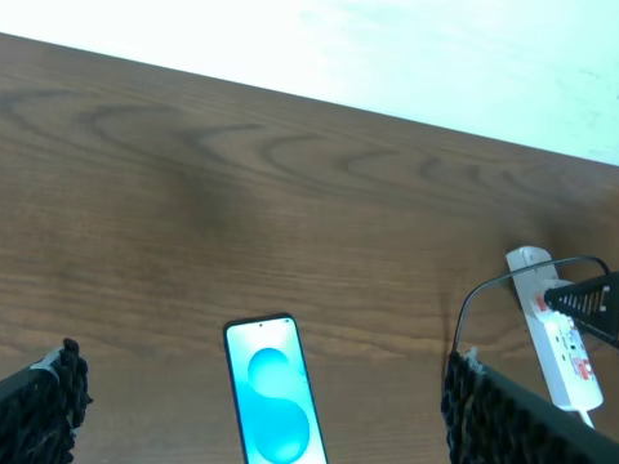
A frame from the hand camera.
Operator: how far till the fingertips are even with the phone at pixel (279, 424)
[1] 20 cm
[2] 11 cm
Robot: [1] 20 cm
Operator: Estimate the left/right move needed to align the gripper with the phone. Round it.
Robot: right 1 cm
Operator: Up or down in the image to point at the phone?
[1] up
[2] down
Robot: [2] down
